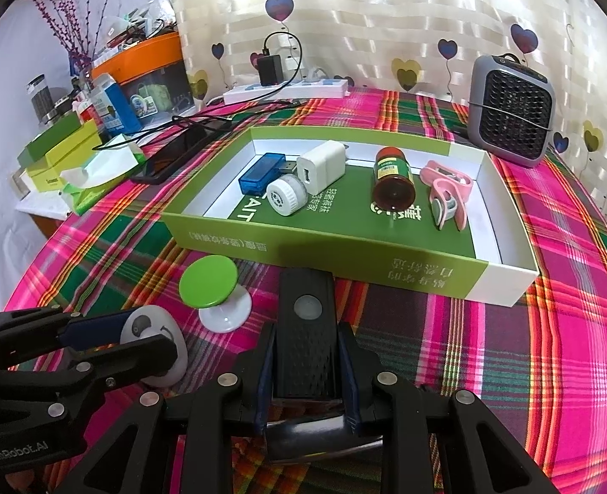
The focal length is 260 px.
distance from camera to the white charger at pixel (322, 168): 19.4 cm
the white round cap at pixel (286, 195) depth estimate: 17.6 cm
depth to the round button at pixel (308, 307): 11.3 cm
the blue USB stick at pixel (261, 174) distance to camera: 21.4 cm
